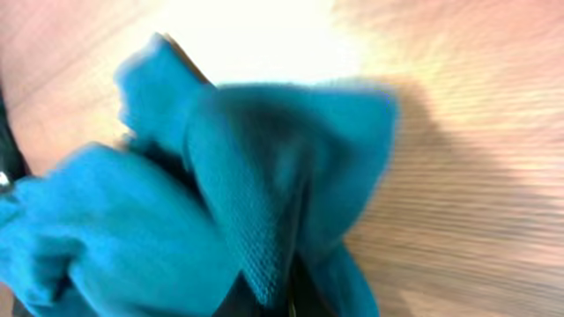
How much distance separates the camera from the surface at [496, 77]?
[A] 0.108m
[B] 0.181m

A

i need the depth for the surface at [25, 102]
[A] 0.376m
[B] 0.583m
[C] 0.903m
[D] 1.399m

A

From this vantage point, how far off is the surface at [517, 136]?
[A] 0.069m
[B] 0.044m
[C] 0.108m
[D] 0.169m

C

